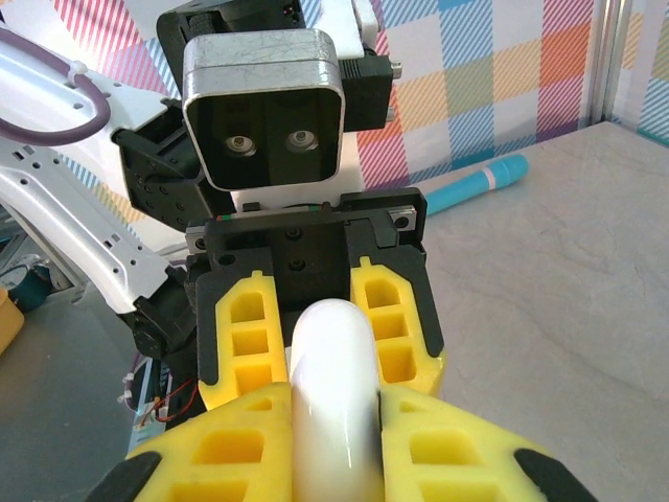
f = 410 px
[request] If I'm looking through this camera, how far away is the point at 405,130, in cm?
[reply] Roughly 73.8 cm.
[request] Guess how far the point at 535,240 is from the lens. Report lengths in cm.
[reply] Roughly 55.7 cm.
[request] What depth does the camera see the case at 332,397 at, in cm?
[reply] Roughly 7.9 cm.
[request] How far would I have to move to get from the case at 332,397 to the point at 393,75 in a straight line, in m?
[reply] Roughly 0.091 m.
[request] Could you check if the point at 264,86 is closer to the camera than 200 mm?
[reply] Yes.
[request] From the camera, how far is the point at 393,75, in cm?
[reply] Roughly 12.0 cm.
